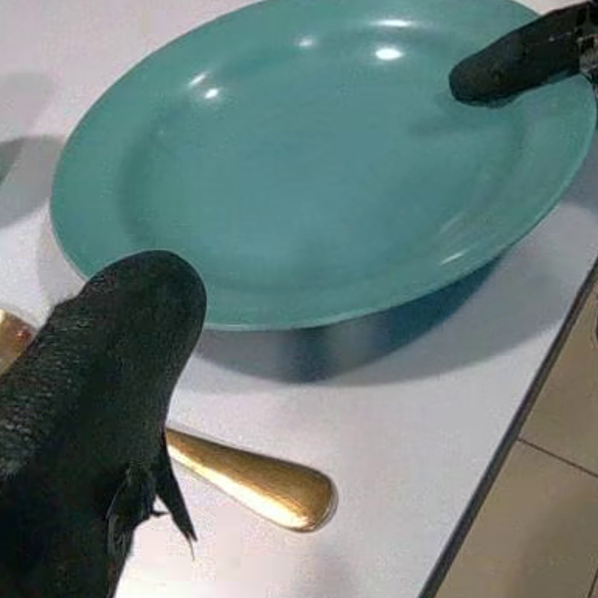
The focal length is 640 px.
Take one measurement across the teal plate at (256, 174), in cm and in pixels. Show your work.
True size ≈ 21.6 cm
Opposite edges: (54, 232), (583, 81)
Apparent size = √((583 - 54)² + (232 - 81)²) = 550 px
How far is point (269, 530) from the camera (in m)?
0.183
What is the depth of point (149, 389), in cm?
7.9
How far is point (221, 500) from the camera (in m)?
0.191
